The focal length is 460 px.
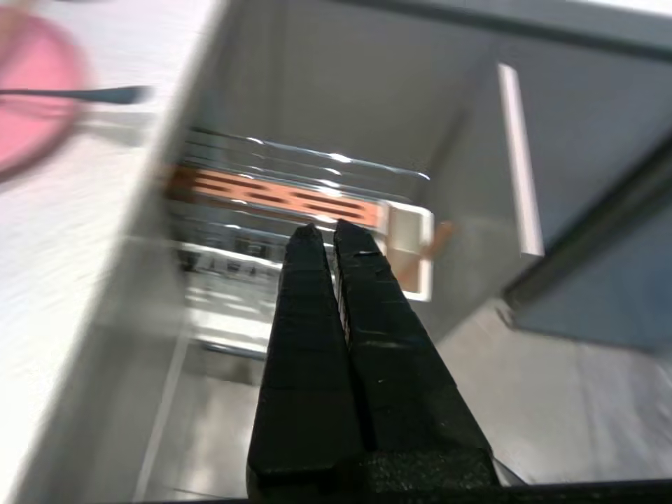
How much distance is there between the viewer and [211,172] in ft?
2.263

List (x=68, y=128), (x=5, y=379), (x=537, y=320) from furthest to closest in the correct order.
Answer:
(x=537, y=320), (x=68, y=128), (x=5, y=379)

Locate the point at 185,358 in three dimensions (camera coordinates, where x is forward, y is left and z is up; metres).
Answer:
(0.741, 0.256, -0.181)

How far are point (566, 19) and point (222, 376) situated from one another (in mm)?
952

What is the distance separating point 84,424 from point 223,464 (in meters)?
0.713

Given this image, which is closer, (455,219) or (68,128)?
(68,128)

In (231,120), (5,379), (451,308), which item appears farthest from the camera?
(231,120)

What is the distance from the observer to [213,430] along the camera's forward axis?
101.4cm

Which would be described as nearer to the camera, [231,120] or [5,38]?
[5,38]

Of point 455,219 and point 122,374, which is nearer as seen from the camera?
point 122,374

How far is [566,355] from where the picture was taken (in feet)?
4.129

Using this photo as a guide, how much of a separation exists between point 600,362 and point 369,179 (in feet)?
2.765

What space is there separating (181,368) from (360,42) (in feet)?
1.930

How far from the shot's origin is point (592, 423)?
1.180 metres

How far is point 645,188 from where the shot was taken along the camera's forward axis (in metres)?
0.860

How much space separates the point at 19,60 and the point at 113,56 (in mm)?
78

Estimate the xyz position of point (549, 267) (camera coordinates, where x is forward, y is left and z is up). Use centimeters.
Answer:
(112.7, -50.6, -3.9)

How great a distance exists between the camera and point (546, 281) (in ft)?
3.716

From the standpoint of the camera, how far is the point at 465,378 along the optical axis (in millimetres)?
1184

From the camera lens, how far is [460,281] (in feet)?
2.027

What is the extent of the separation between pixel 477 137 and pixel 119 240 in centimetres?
54.2

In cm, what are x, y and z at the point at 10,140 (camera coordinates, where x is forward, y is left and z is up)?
(32.2, 24.9, 8.5)

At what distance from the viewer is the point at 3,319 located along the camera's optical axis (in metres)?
0.266
